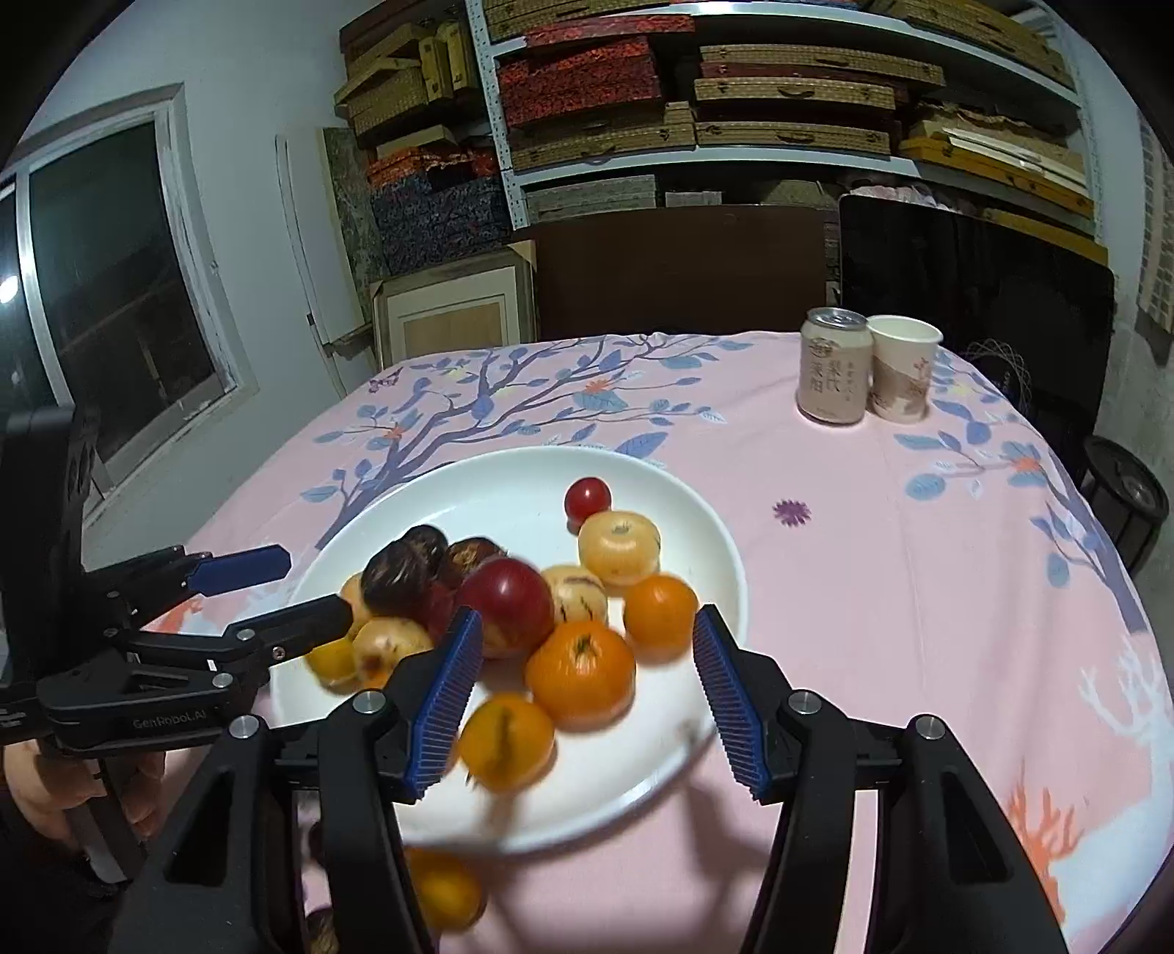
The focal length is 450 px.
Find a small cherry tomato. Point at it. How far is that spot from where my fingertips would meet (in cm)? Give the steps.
Where the fingertips would meet: pixel (594, 624), depth ≈ 12.9 cm
Small cherry tomato: pixel (587, 497), depth ≈ 27.1 cm
Ahead = object depth - fingertip depth = 27.1 - 12.9 = 14.2 cm
Right of the fingertips ≈ -0.3 cm
Down from the fingertips ≈ -3.8 cm
Straight-line distance = sqrt(ahead^2 + right^2 + down^2) = sqrt(14.2^2 + (-0.3)^2 + (-3.8)^2) = 14.7 cm
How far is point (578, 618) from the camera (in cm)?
20.0
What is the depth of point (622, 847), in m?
0.141
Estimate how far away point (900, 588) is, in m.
0.208
